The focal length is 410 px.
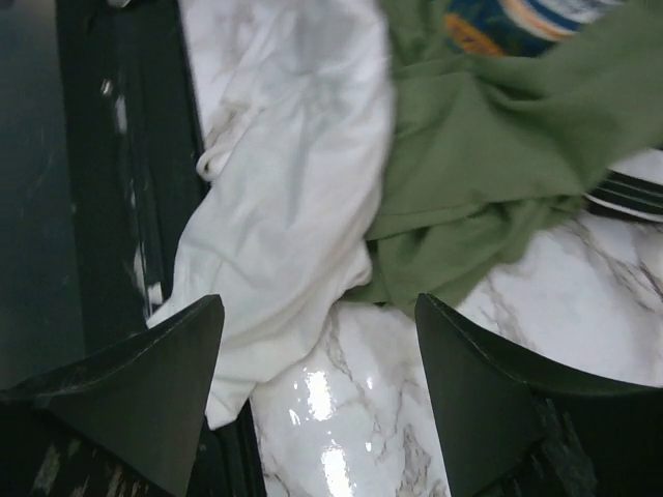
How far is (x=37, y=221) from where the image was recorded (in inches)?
14.65

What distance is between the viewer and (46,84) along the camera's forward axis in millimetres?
399

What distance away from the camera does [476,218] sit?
27.9 centimetres

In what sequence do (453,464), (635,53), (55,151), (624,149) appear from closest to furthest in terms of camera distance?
(453,464), (635,53), (624,149), (55,151)

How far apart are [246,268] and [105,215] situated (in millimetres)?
162

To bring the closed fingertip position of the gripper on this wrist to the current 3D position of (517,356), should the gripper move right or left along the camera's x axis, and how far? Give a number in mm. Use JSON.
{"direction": "right", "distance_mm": 46}

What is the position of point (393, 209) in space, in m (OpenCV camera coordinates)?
(0.040, -0.028, 0.277)

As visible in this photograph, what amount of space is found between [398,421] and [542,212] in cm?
18.1

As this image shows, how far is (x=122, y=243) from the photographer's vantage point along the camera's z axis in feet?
1.16

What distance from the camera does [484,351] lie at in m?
0.09

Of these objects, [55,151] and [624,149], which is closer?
[624,149]

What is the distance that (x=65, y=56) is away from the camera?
401 mm

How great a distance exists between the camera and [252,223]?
297 millimetres

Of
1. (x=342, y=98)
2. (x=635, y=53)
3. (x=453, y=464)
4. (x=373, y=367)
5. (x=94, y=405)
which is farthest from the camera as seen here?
(x=373, y=367)

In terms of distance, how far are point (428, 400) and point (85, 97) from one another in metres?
0.41

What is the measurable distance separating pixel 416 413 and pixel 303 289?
0.410 ft

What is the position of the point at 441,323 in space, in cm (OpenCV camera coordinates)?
(3.0, 2.1, 11.5)

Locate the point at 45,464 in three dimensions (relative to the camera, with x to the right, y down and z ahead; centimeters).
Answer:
(-4.4, 3.2, 6.1)

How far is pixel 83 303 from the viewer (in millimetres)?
349

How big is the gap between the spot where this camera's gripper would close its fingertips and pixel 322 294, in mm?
148

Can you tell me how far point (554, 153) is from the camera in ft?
0.83

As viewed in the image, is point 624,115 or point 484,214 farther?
point 484,214

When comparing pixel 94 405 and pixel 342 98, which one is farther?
pixel 342 98

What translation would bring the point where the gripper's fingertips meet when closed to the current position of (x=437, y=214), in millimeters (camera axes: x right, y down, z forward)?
(76, -44, 127)

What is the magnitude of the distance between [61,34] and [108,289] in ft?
0.90

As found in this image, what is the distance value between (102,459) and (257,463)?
26.4 centimetres

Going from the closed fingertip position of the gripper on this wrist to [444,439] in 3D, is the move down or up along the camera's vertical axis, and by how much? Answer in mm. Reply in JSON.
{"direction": "down", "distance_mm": 34}
